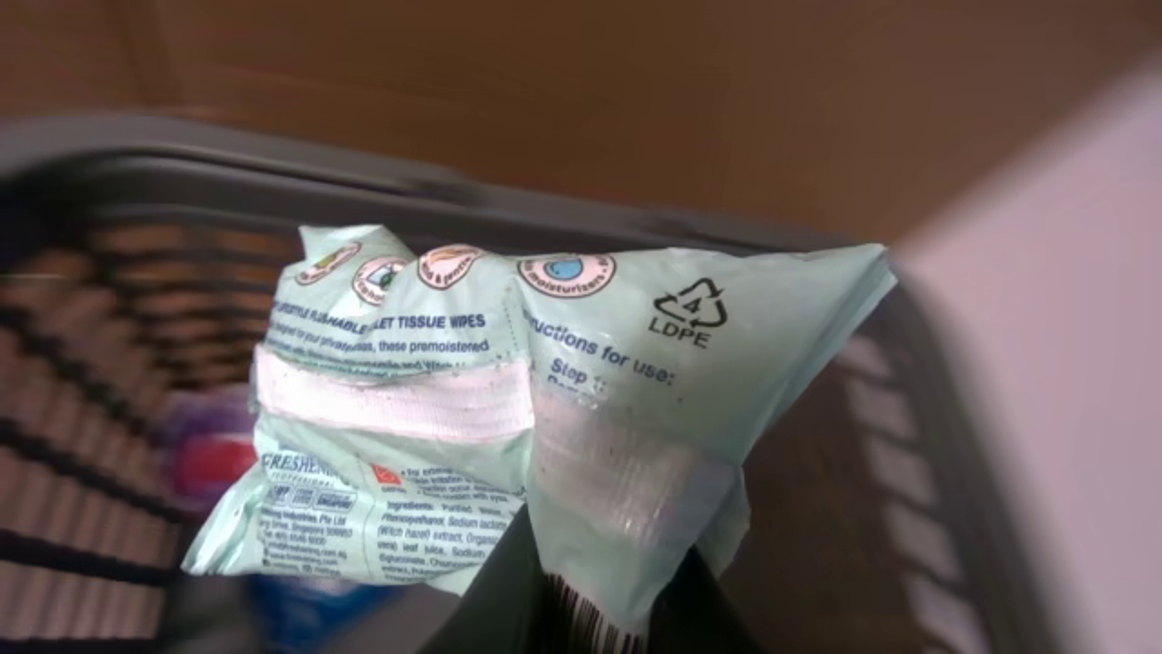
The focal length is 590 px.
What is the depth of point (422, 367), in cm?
10.4
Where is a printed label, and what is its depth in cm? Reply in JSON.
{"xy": [567, 275], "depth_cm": 9.2}
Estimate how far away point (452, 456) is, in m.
0.104
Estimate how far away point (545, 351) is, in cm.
8.6
